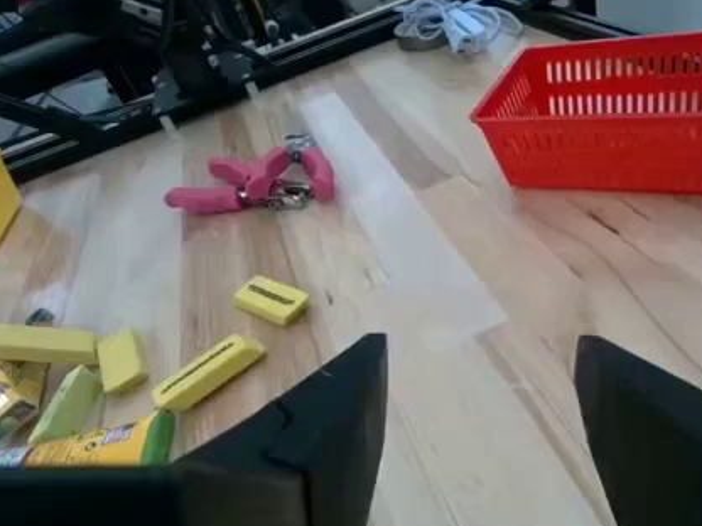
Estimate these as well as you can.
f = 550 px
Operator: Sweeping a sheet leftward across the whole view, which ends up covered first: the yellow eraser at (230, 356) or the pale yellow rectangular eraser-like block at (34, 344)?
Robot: the yellow eraser
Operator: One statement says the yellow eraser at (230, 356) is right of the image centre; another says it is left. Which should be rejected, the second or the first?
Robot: the first
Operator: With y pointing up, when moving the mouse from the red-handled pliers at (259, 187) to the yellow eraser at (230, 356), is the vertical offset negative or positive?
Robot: negative
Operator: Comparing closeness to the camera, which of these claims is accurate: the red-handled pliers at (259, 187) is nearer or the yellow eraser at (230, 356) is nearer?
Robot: the yellow eraser is nearer
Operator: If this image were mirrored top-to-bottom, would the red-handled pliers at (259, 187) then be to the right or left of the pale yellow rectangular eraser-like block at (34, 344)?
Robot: right
